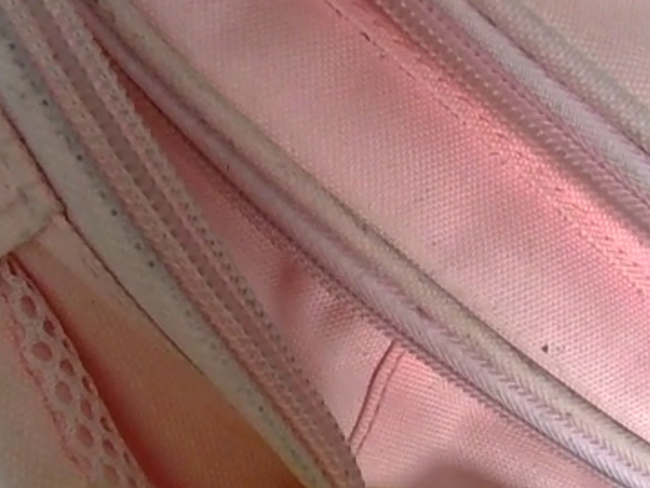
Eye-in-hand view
depth to point x=20, y=77 = 7.8 cm
sensor-to-point x=614, y=104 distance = 9.1 cm
depth of point x=88, y=307 = 8.3 cm
Distance (point x=485, y=472, point x=614, y=104) = 6.0 cm
spatial distance point x=540, y=214 to point x=20, y=77 = 6.8 cm
point x=540, y=214 camera range = 10.0 cm
less depth (point x=485, y=472 vs point x=62, y=0) = point x=62, y=0
